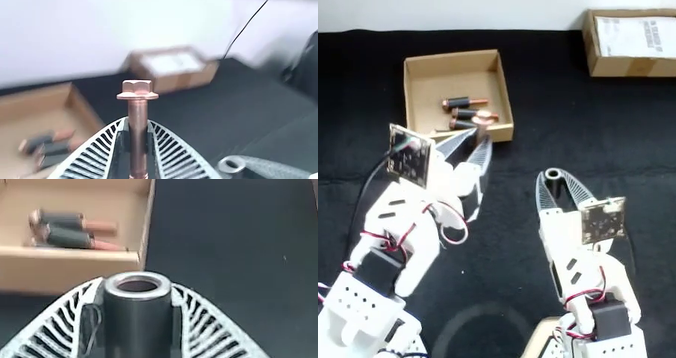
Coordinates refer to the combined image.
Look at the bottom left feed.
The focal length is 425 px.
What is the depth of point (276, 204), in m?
0.429
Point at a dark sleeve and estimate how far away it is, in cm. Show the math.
Location: (137, 341)
Edges: (104, 343), (172, 343)
Apparent span = 172 - 104 = 68 px
Real span ≈ 2.0 cm
Depth = focal length * real span / apparent span = 425 * 2.0 / 68 = 12.5 cm
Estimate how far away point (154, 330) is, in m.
0.119
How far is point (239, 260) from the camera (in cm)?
36.0
